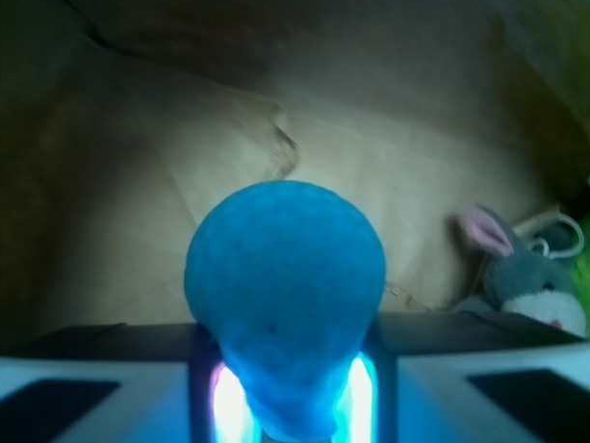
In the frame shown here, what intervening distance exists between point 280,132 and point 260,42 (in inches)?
1.50

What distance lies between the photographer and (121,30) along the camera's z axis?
0.408ft

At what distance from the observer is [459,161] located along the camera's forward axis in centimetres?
14.7

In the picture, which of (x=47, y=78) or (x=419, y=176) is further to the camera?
(x=419, y=176)

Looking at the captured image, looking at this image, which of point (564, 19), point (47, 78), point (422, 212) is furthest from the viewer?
point (422, 212)

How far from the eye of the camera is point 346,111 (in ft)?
0.470

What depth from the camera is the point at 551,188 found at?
14.9cm

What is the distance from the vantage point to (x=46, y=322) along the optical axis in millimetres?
126

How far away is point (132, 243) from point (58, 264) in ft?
0.114

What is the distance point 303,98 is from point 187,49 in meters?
0.055

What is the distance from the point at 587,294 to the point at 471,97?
3.62 inches

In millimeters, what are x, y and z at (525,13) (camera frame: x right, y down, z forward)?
(74, -66, 94)

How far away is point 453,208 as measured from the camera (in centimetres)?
14.6

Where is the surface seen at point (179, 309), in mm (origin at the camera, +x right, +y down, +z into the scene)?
(-49, 37, 131)

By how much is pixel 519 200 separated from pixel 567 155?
0.029m

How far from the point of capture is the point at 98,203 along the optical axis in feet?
0.432

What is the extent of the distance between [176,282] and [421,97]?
133 millimetres

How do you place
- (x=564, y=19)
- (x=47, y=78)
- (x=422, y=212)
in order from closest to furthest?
1. (x=564, y=19)
2. (x=47, y=78)
3. (x=422, y=212)

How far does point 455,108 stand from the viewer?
0.140 meters

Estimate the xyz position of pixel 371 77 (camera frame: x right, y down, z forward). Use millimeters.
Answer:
(33, -61, 136)

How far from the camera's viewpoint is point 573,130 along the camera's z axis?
121mm

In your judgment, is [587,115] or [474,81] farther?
[474,81]

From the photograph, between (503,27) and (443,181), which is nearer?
(503,27)
